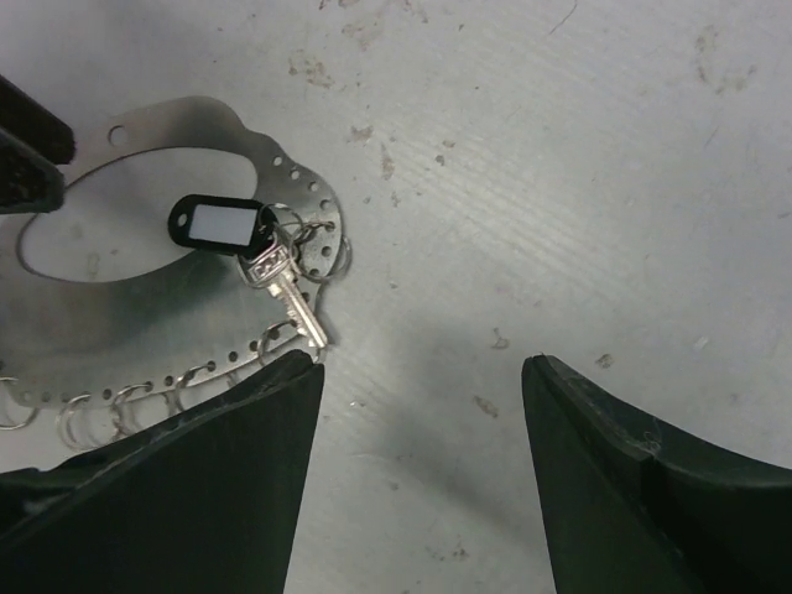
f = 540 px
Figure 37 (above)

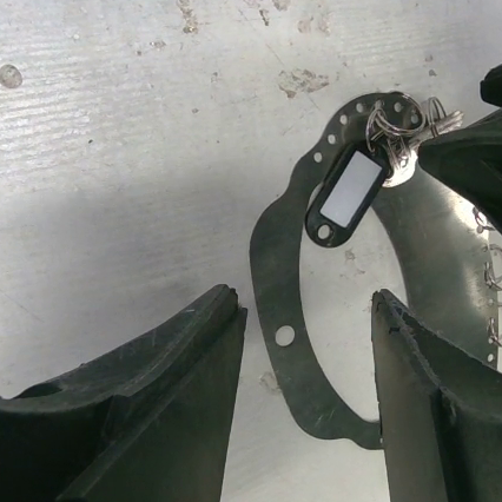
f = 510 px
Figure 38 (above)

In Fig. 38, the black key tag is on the right.
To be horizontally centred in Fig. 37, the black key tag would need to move right.
